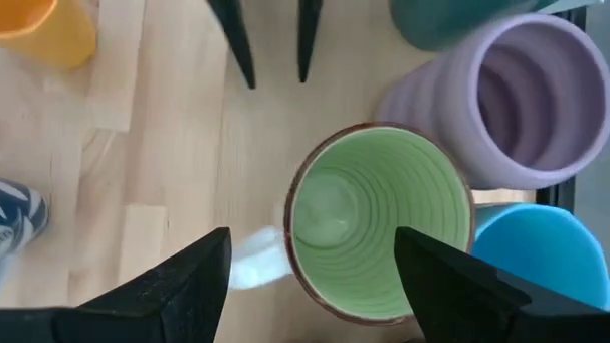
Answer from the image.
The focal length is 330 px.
<question>From the tips of the fingers, how far forward along the approach axis is the blue mug at (535, 241)? Give it in m.</question>
<answer>~0.070m</answer>
<question>how far from the orange mug at (43, 28) are the gripper tips right now
Give it in m.</question>
<answer>~0.299m</answer>
<question>Does the pale handle at (260, 266) appear on the left or right relative to the tool tip?</question>
<answer>Left</answer>
<question>If I want the fingers aimed exactly at the blue mug at (535, 241), how do I shift them without going forward? Give it in m.</question>
<answer>Right by 0.134m / down by 0.042m</answer>
<question>From the camera, how far is the pale handle at (260, 266)? Give it in m.</question>
<answer>~0.236m</answer>
